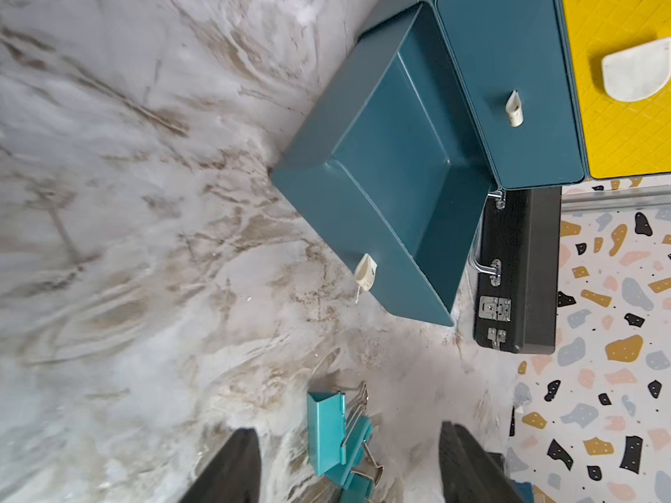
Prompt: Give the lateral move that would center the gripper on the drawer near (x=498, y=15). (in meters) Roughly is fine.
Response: 0.10m right.

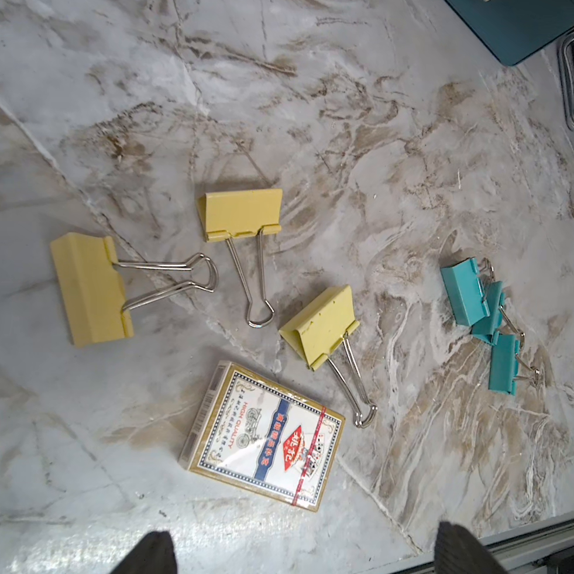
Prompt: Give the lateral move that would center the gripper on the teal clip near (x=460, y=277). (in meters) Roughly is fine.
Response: 0.13m right.

